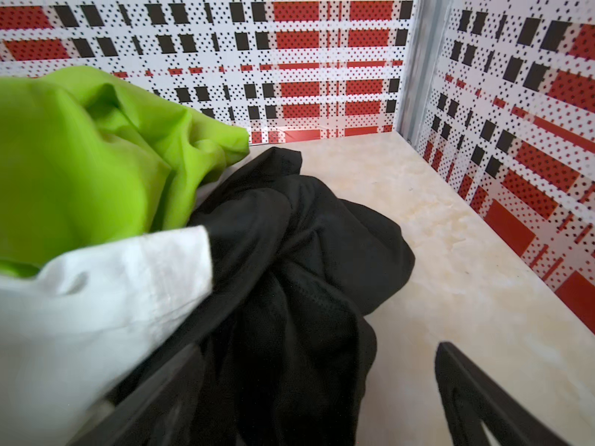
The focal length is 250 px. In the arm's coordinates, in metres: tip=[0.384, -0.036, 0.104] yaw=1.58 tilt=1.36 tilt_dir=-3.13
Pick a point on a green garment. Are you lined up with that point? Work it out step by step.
Green garment: pixel (87, 160)
Spot straight below the gripper: (319, 406)
Error right in the picture ≈ -0.103 m
Error up in the picture ≈ 0.061 m
Picture right, in the arm's axes = (cos(yaw), sin(yaw)) = (cos(1.58), sin(1.58)) = (-0.009, 1.000)
Picture up, in the arm's axes = (-sin(yaw), cos(yaw)) = (-1.000, -0.009)
Move = error right × picture right + error up × picture up = -0.103 × (-0.009, 1.000) + 0.061 × (-1.000, -0.009) = (-0.060, -0.104) m
Target = tip + move = (0.384, -0.036) + (-0.060, -0.104) = (0.324, -0.140) m
Length of the move = √((-0.060)² + (-0.104)²) = 0.120 m
Lined up (within 0.02 m)? 0.120 ≥ 0.02, so no
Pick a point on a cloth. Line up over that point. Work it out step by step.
Cloth: pixel (58, 332)
Spot straight below the gripper: (319, 406)
Error right in the picture ≈ -0.088 m
Error up in the picture ≈ 0.002 m
Picture right, in the arm's axes = (cos(yaw), sin(yaw)) = (cos(1.58), sin(1.58)) = (-0.009, 1.000)
Picture up, in the arm's axes = (-sin(yaw), cos(yaw)) = (-1.000, -0.009)
Move = error right × picture right + error up × picture up = -0.088 × (-0.009, 1.000) + 0.002 × (-1.000, -0.009) = (-0.001, -0.088) m
Target = tip + move = (0.384, -0.036) + (-0.001, -0.088) = (0.383, -0.124) m
Length of the move = √((-0.001)² + (-0.088)²) = 0.088 m
Lined up before moving (within 0.02 m)? 0.088 ≥ 0.02, so no
